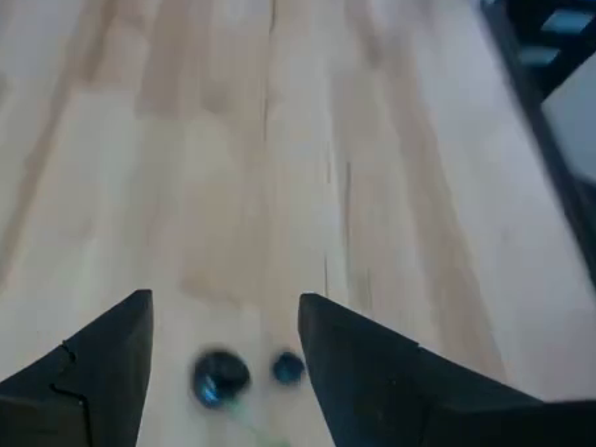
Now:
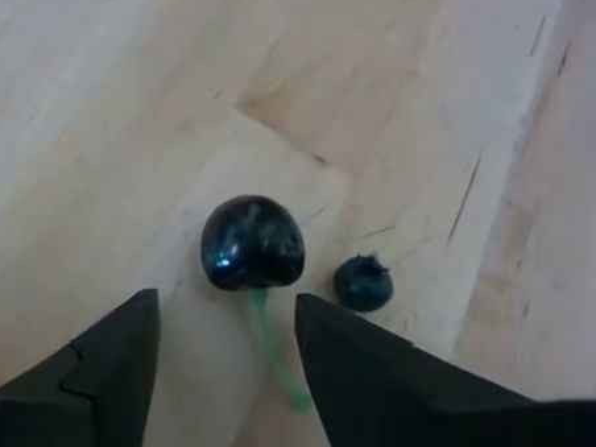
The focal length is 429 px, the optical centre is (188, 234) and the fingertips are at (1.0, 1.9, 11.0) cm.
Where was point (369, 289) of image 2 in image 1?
[290, 369]
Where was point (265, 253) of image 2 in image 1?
[228, 379]
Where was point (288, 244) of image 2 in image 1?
[237, 370]
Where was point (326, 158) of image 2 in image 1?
[238, 300]
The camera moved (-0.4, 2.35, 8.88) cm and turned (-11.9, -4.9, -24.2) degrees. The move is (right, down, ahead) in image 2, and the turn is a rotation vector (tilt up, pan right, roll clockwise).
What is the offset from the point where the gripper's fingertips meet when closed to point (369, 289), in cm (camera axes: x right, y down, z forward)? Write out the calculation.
Match in image 1: (290, 369)
Lens distortion: small
Without the rotation = (290, 369) rotated by (11.9, 4.9, 24.2) degrees = (278, 316)
Parallax in x = 278 - 369 = -91 px
Pixels from centre = 278 - 188 = 90 px
Depth = (focal length * move right - pixels from centre * move ahead) / parallax = (429 * (-0.4) - 90 * 8.88) / (-91) = (-171.6 - 799.2) / (-91) = -970.8 / (-91) = 10.7 cm
Right of the camera = (x - centre x) * depth / focal length = (369 - 188) * 10.7 / 429 = 4.5 cm
Down from the camera = (y - centre y) * depth / focal length = (289 - 234) * 10.7 / 429 = 1.4 cm
Offset = (right, down, depth) - fingertips = (4.5, 1.4, 10.7) - (1.0, 1.9, 11.0) = (3.5, -0.5, -0.3) cm
If I closed now, would that point be between the fingertips? maybe
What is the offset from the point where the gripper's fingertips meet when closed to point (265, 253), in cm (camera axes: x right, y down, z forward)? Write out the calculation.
Match in image 1: (228, 379)
Lens distortion: small
Without the rotation = (228, 379) rotated by (11.9, 4.9, 24.2) degrees = (219, 299)
Parallax in x = 219 - 265 = -46 px
Pixels from centre = 219 - 188 = 31 px
Depth = (focal length * move right - pixels from centre * move ahead) / parallax = (429 * (-0.4) - 31 * 8.88) / (-46) = (-171.6 - 275.28) / (-46) = -446.88 / (-46) = 9.7 cm
Right of the camera = (x - centre x) * depth / focal length = (265 - 188) * 9.7 / 429 = 1.7 cm
Down from the camera = (y - centre y) * depth / focal length = (253 - 234) * 9.7 / 429 = 0.4 cm
Offset = (right, down, depth) - fingertips = (1.7, 0.4, 9.7) - (1.0, 1.9, 11.0) = (0.7, -1.5, -1.3) cm
If I closed now, would that point be between the fingertips? maybe
